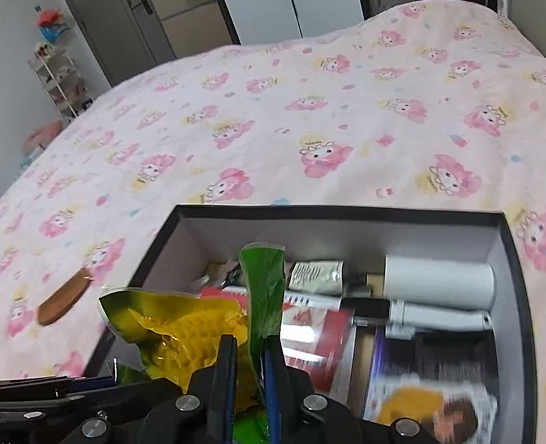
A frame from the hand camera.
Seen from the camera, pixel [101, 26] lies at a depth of 204 centimeters.
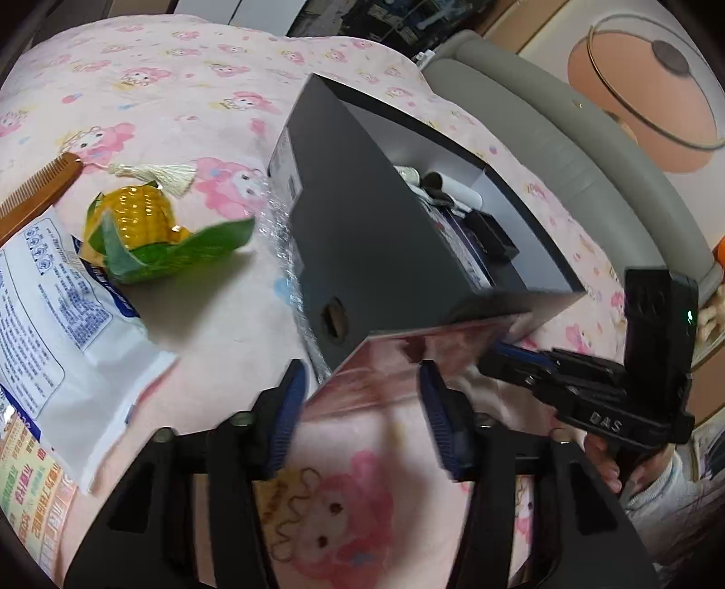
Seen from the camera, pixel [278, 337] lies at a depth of 15 centimeters.
